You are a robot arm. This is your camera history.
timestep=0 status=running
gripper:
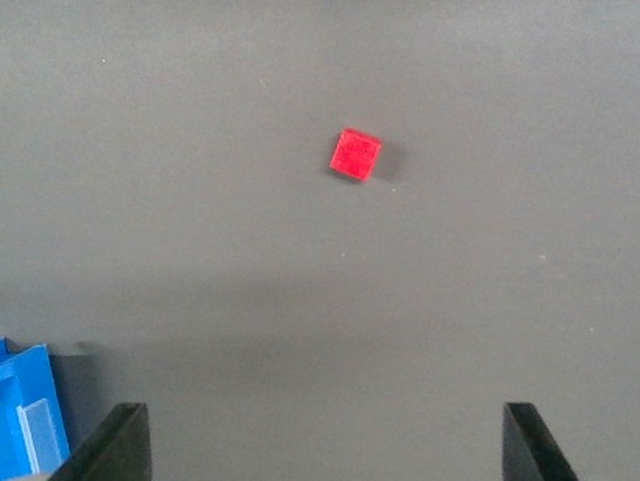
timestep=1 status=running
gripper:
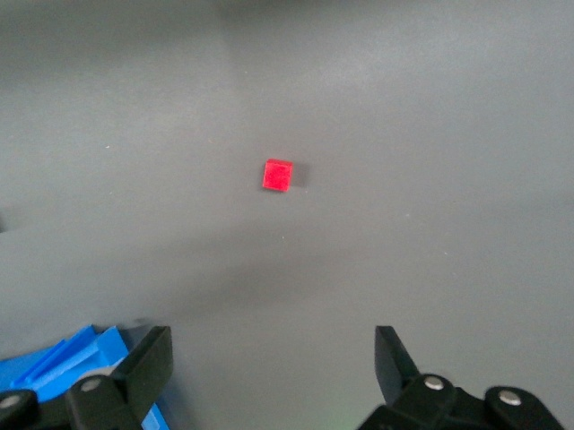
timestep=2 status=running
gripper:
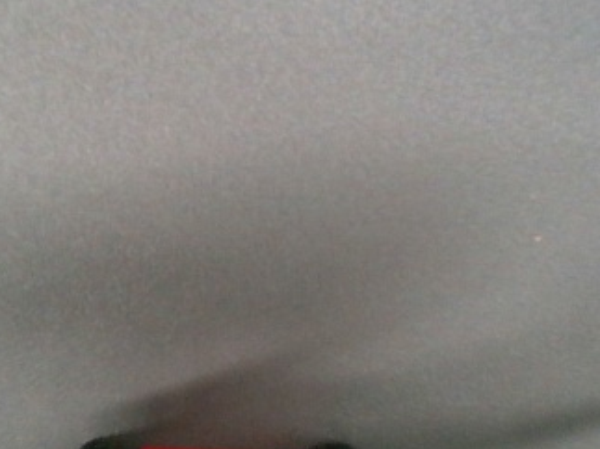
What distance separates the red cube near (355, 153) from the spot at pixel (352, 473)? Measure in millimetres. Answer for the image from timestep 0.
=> Roughly 334 millimeters.
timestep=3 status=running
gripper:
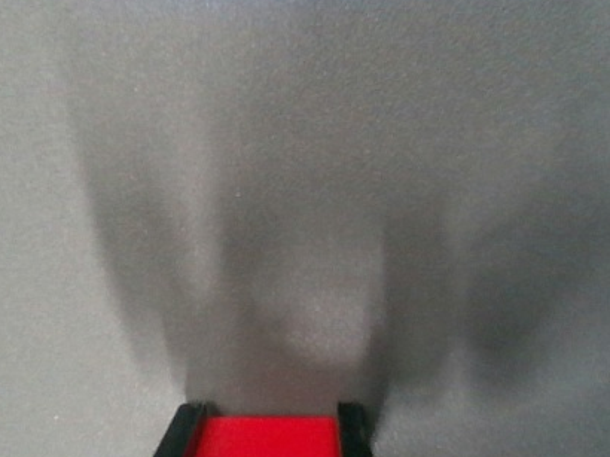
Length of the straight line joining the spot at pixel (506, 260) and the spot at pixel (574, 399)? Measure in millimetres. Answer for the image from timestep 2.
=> approx 33 millimeters
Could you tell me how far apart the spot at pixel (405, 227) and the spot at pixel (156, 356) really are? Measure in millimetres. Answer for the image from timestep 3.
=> That's roughly 71 millimeters.
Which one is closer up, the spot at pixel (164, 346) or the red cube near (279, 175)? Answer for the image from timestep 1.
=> Looks like the spot at pixel (164, 346).
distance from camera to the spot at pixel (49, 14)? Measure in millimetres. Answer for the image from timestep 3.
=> I'd estimate 126 millimeters.
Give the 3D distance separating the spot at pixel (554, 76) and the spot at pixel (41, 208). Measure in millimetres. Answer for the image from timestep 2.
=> About 97 millimeters, straight-line.
